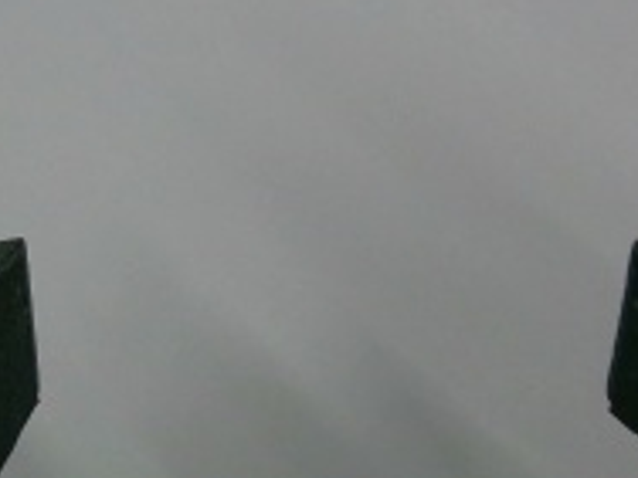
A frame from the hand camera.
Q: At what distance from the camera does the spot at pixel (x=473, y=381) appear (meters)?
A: Approx. 0.140 m.
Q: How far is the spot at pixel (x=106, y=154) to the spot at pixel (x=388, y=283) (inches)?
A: Approx. 2.5 in.
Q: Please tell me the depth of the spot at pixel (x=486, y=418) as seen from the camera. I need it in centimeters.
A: Approx. 13.6 cm.
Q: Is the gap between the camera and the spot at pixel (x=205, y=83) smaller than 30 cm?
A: Yes.
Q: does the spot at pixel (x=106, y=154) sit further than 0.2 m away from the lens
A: No.
